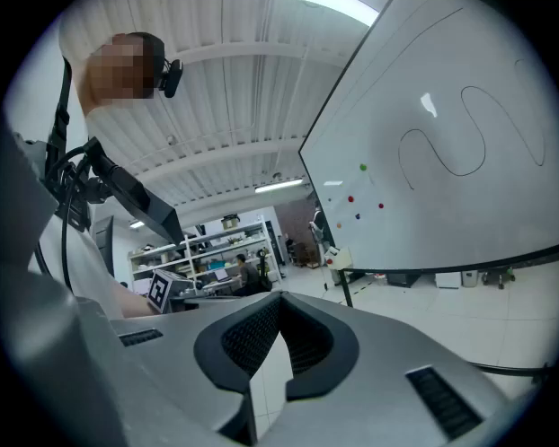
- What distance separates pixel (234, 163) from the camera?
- 8.6 feet.
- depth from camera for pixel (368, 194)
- 1.9 feet.
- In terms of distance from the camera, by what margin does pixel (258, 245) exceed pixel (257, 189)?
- 1.6 feet.
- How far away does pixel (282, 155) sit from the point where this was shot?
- 8.9 feet.
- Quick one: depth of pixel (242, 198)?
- 12.7 feet.
